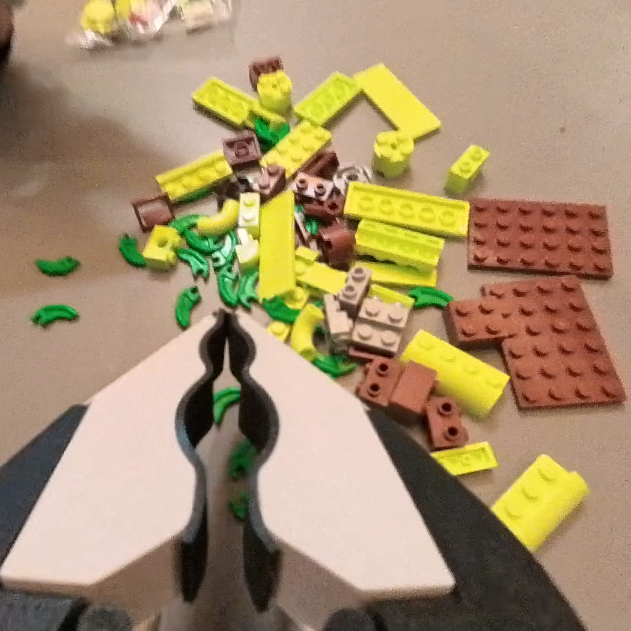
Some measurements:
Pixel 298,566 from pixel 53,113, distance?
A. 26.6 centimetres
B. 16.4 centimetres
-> A
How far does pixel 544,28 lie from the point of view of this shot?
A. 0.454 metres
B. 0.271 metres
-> B
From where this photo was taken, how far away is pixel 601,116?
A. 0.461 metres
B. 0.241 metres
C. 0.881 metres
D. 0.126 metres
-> B
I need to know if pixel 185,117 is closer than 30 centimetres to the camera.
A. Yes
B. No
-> A
